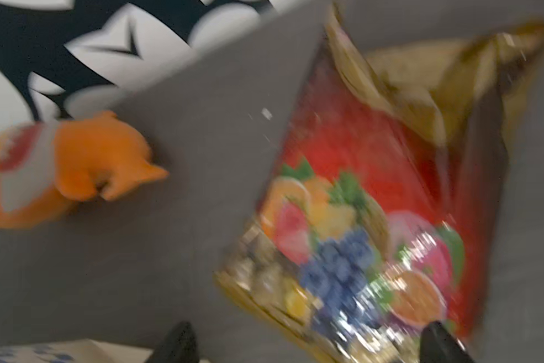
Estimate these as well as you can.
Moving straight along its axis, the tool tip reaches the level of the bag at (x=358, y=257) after 10.1 centimeters.
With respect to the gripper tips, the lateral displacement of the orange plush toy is 26.9 centimeters to the left.
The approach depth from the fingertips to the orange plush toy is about 24.6 centimeters.
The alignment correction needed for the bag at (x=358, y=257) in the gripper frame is 2.6 centimeters to the right and 7.3 centimeters down.
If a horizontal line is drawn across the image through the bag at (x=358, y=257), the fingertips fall below it.
